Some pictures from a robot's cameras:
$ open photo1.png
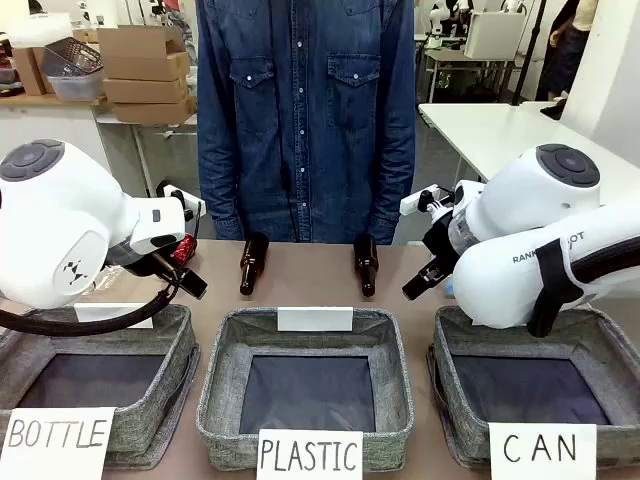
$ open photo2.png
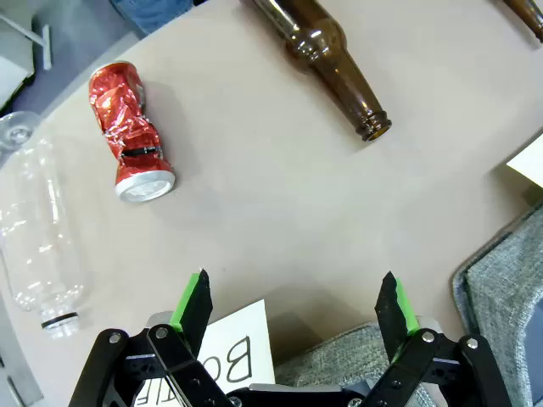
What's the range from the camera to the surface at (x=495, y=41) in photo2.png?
Roughly 19.2 centimeters.
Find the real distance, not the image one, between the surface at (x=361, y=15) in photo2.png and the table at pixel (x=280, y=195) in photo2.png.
Around 16.9 centimeters.
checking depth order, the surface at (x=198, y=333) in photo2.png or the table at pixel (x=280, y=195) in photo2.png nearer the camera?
The surface at (x=198, y=333) in photo2.png, it seems.
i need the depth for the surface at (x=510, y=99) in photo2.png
18.6 centimeters or so.
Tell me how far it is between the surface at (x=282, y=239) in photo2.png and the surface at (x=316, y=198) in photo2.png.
Roughly 3.5 centimeters in a straight line.
